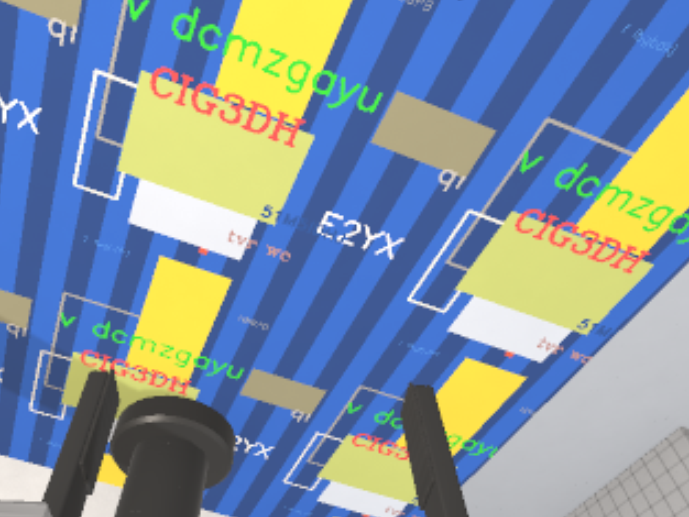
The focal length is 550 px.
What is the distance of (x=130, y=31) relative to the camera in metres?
0.235

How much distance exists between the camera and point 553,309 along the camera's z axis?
345 millimetres

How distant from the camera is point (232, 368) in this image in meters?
0.362

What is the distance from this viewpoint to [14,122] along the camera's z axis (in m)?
0.254

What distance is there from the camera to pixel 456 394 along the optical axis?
1.263 ft

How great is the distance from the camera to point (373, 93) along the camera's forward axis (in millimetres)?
261

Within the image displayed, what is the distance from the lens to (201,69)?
0.812ft

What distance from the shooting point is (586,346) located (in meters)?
0.364

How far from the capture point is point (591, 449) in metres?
1.557
